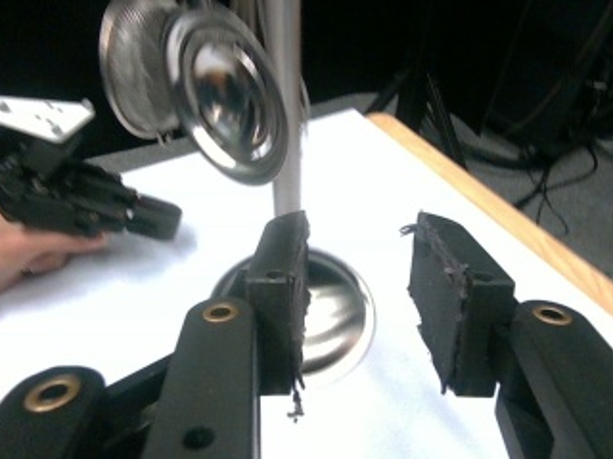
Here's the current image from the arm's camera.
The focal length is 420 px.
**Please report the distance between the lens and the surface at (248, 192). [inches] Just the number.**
19.1

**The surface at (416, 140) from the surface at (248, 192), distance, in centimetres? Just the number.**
26.3

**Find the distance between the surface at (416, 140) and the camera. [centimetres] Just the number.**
59.1

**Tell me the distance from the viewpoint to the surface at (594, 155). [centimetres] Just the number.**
165.7

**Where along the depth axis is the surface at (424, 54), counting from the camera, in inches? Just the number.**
56.7

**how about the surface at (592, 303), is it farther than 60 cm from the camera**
Nope.

